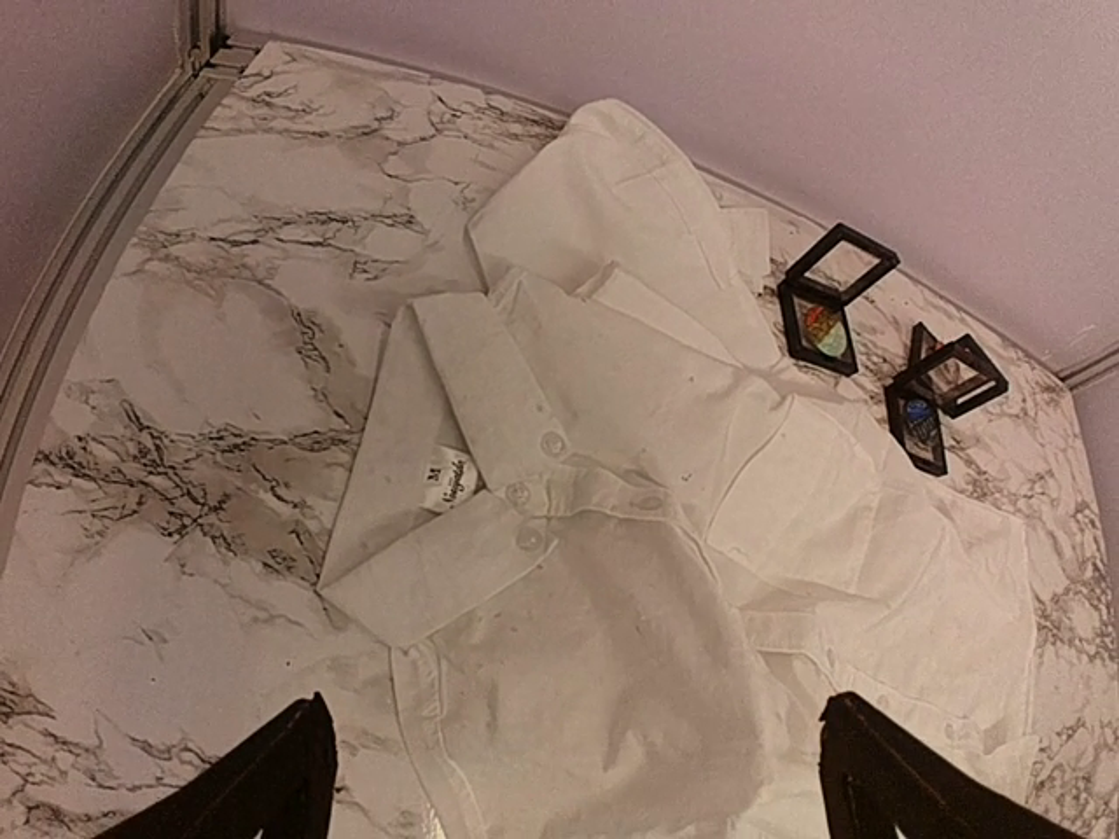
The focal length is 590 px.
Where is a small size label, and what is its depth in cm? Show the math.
Position in the image: (451, 479)
Endpoints: (440, 512), (461, 451)
Size in pixels = sqrt((461 - 440)^2 + (512 - 451)^2) = 65 px
Physical size ≈ 3.3 cm
Distance from the camera = focal length * physical size / size in pixels = 590 * 3.3 / 65 = 30.0 cm
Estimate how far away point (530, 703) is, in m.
0.255
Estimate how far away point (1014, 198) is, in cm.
45.8
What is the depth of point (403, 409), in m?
0.290
